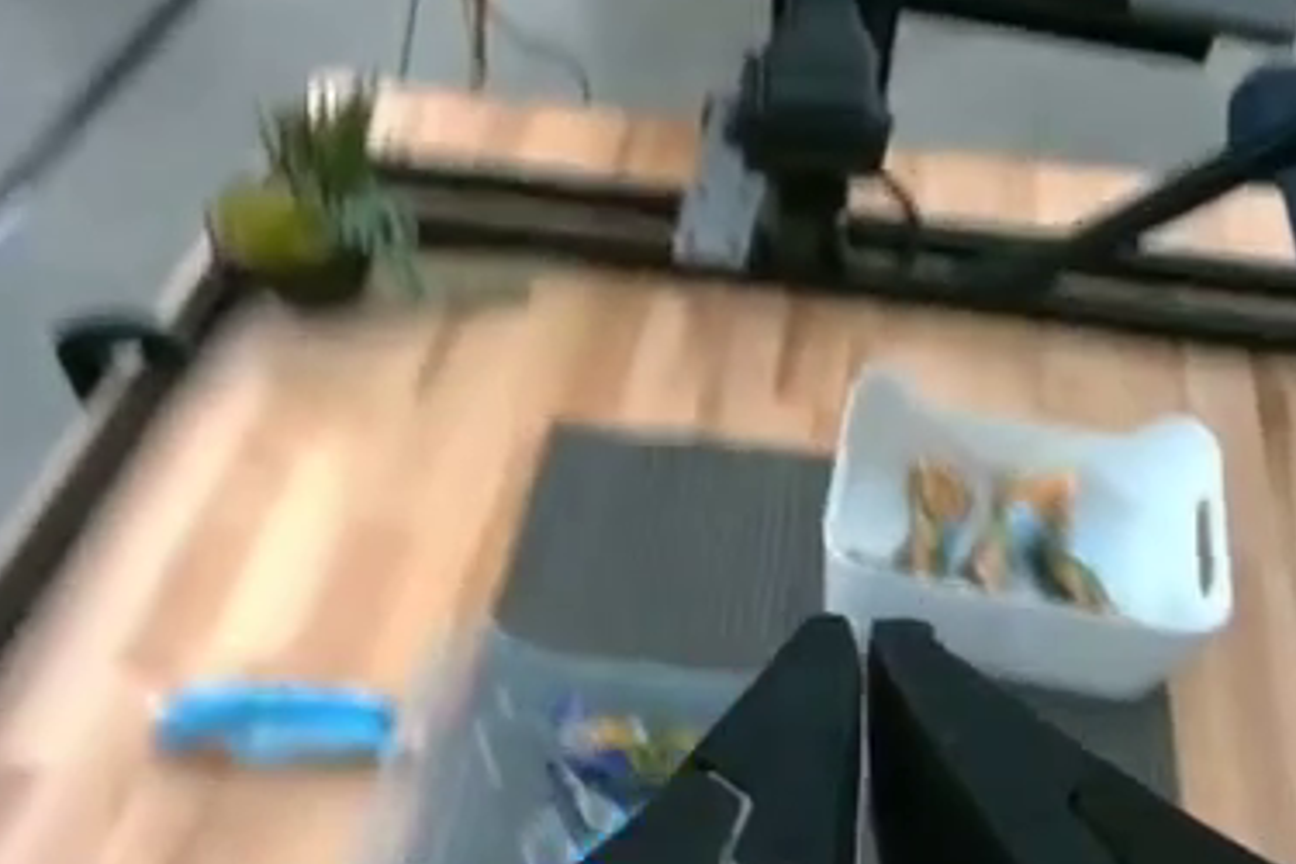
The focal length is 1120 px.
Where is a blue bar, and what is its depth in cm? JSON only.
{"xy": [281, 724], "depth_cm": 52.7}
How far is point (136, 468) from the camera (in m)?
0.641
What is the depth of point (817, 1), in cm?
65.0
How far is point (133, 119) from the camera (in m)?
2.214
